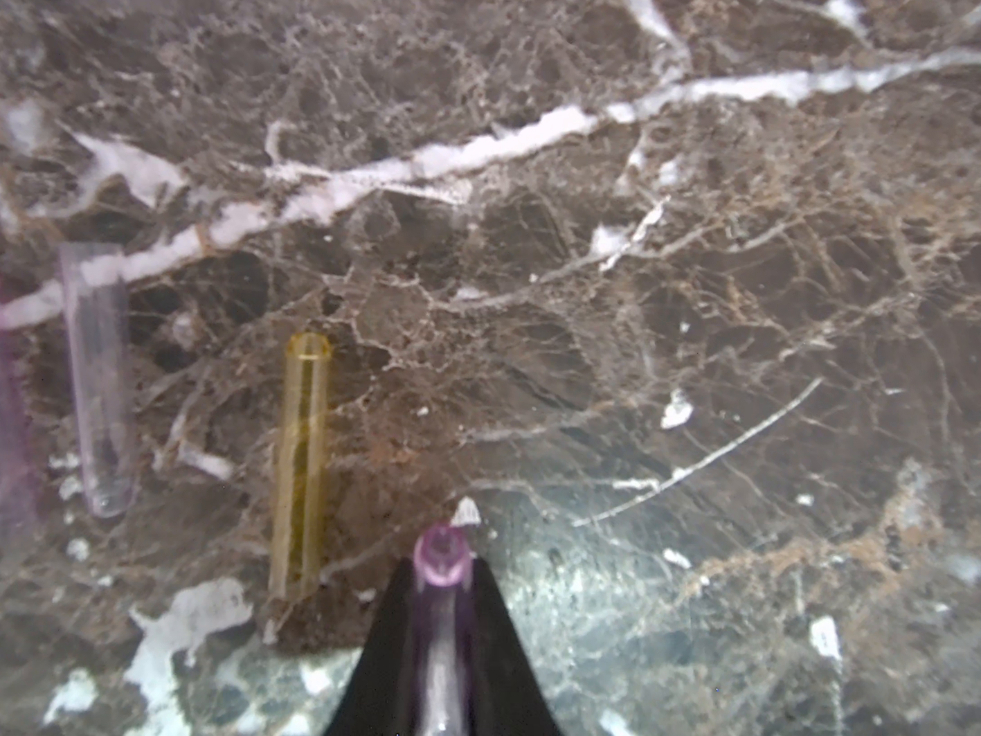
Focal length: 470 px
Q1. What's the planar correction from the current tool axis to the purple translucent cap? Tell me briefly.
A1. 0 millimeters right and 12 millimeters up in the gripper frame.

